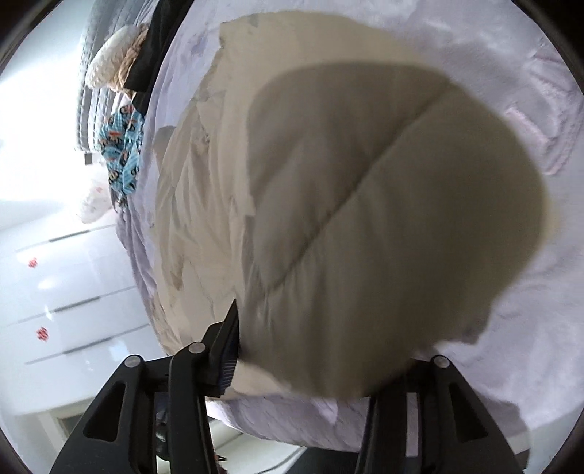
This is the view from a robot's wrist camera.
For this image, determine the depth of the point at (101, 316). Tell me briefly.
1.313 metres, roughly.
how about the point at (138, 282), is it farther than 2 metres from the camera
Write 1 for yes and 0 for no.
0
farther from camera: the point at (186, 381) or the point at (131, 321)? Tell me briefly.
The point at (131, 321) sits farther back.
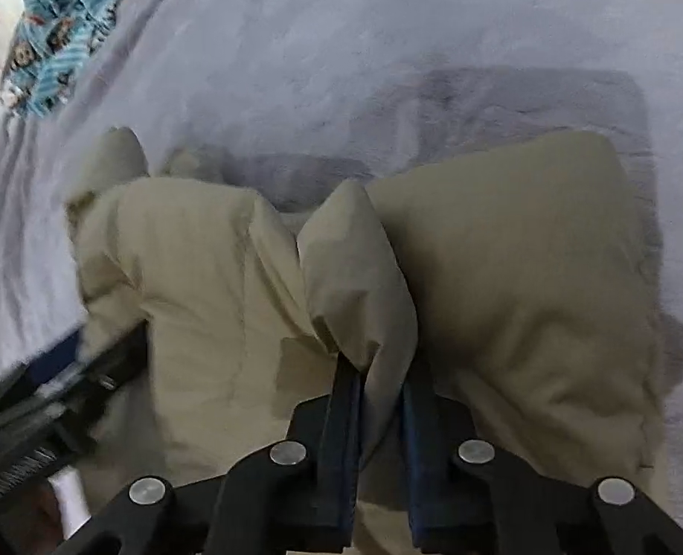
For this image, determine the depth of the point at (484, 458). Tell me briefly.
0.074 metres, roughly.
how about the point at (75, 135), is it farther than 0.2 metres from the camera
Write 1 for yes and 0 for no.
1
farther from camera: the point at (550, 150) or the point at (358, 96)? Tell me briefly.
The point at (358, 96) sits farther back.
